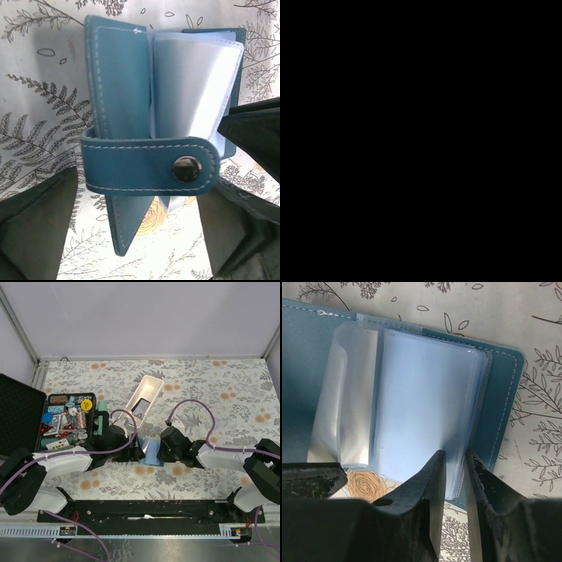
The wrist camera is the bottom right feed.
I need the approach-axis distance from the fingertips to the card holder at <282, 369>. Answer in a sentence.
The axial distance from the jaws to the card holder at <282, 369> is 3 cm.
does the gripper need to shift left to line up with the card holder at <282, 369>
yes
